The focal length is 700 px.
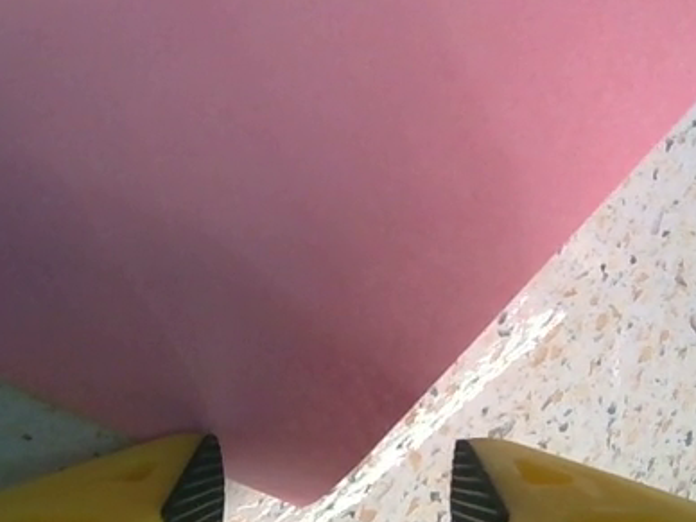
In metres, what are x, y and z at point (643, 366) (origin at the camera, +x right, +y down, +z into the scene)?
(0.060, 0.022, 0.146)

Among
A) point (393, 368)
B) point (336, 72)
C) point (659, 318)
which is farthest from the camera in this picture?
point (659, 318)

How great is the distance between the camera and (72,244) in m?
0.077

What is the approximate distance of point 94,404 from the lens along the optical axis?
0.084 m

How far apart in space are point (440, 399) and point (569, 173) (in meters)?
0.043

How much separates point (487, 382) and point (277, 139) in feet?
0.196

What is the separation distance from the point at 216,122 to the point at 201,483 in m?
0.043

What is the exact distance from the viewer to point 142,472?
0.079 meters

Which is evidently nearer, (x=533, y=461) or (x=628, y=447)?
(x=533, y=461)

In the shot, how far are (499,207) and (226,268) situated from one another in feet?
0.151

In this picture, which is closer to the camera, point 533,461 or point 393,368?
point 533,461

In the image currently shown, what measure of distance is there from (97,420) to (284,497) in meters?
0.032

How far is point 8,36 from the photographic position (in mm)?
67

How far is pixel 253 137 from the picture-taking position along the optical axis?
0.278 ft

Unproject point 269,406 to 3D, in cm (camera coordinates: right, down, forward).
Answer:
(-1.1, 2.0, 9.8)

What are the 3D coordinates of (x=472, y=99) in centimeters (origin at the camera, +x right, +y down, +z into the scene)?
(1.8, -2.4, 10.1)

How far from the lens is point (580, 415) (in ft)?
0.456

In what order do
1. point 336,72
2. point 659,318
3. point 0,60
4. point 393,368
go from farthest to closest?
point 659,318
point 393,368
point 336,72
point 0,60

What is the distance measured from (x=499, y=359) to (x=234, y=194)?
5.9cm

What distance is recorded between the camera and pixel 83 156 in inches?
2.93

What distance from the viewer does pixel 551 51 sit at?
4.22 inches

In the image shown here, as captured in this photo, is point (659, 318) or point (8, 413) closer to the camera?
point (8, 413)

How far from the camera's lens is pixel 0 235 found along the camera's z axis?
72 millimetres
